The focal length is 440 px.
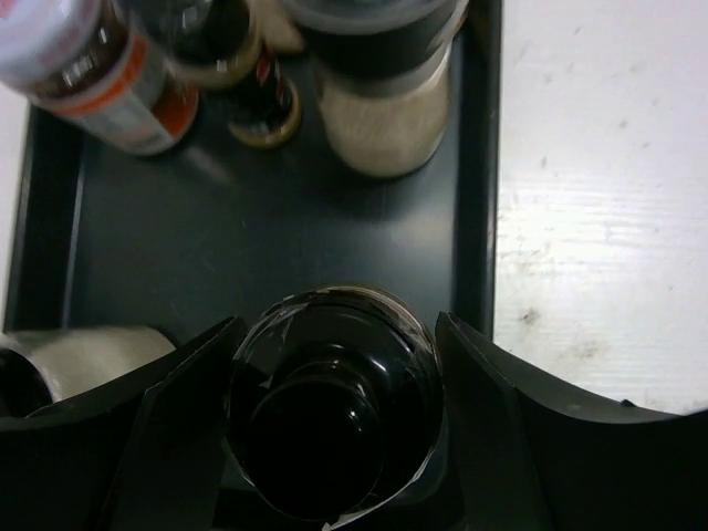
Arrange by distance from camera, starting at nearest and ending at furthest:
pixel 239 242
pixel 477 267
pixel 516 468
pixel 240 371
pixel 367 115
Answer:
pixel 516 468, pixel 240 371, pixel 367 115, pixel 477 267, pixel 239 242

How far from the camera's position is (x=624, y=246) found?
0.215 m

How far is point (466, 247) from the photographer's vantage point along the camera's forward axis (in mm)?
217

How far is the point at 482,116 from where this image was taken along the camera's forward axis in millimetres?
209

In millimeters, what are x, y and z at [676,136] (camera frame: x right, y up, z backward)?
(162, 67, -217)

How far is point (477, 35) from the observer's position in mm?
222

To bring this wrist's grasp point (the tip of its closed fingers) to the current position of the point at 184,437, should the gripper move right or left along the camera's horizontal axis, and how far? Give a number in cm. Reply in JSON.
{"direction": "left", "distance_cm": 3.2}

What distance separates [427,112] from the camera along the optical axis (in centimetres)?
17.3

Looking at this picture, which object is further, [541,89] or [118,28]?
[541,89]

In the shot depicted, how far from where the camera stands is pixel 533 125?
224mm

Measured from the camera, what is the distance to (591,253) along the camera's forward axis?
0.708ft

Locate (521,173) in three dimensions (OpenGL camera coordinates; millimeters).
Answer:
(85, 49, -222)

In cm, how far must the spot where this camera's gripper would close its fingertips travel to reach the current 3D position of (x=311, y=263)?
8.4

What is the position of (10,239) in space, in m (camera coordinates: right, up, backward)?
(-0.199, 0.017, -0.248)

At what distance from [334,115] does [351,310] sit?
0.339 feet

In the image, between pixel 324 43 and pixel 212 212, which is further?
pixel 212 212

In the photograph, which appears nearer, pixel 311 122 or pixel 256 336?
pixel 256 336

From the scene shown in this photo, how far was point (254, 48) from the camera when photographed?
0.162m

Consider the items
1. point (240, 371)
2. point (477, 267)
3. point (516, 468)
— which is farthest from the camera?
point (477, 267)

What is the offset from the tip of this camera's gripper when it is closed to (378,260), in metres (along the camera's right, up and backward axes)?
(0.017, 0.024, -0.076)

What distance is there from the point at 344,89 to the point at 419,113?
0.119 ft

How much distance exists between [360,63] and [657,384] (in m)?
0.203

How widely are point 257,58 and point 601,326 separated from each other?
198 millimetres

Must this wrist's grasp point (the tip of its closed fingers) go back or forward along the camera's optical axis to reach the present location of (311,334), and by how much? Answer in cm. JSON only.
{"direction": "back", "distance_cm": 4.4}

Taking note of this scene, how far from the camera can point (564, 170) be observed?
0.723 feet

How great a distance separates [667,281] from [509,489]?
0.186 meters

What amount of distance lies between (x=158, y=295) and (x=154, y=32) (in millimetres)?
140
